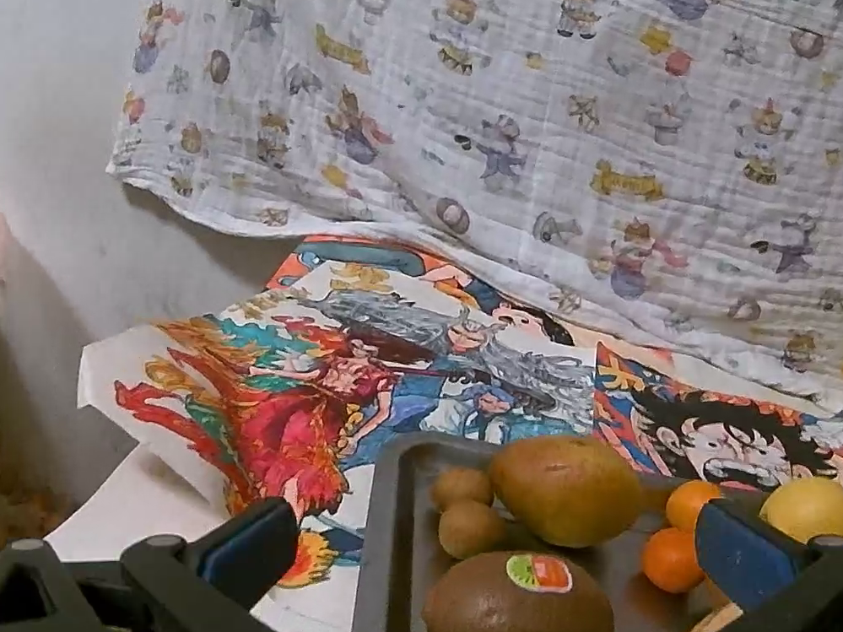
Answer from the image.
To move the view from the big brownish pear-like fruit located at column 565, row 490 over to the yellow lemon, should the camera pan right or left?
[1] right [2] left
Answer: 1
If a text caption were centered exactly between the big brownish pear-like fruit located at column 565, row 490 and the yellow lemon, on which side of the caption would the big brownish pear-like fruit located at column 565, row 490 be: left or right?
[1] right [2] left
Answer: 2
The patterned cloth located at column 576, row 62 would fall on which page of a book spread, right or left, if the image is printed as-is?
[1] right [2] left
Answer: 1
